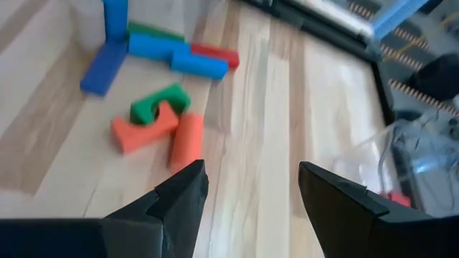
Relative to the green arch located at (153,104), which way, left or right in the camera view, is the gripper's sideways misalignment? Right
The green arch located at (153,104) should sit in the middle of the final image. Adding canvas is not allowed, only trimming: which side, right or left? Right
